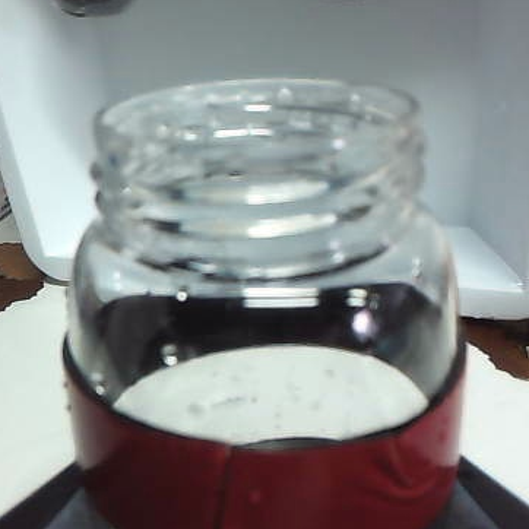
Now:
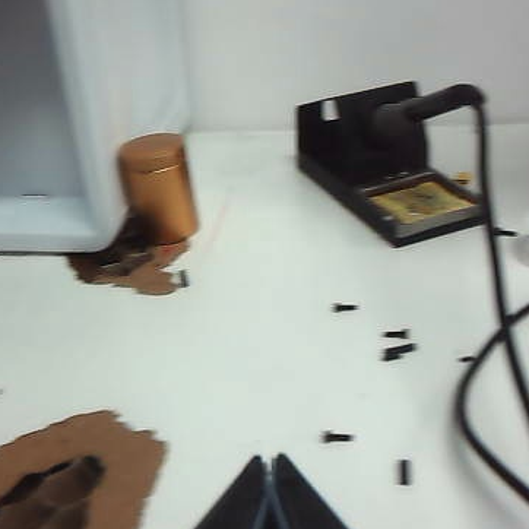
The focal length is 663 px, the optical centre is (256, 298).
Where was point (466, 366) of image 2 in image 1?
out of view
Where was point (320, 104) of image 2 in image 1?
out of view
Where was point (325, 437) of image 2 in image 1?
out of view
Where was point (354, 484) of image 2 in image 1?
out of view
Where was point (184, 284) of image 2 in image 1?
out of view
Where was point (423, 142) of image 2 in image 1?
out of view
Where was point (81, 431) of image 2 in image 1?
out of view
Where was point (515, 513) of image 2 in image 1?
out of view
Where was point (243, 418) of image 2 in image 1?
out of view
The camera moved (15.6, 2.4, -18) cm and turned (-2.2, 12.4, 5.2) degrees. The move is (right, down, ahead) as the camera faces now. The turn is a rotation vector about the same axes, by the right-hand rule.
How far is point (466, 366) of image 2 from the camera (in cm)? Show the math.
In image 1: out of view, so can't triangulate
Depth ≈ 35.5 cm
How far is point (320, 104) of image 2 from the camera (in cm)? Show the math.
In image 1: out of view, so can't triangulate
Depth ≈ 55.6 cm
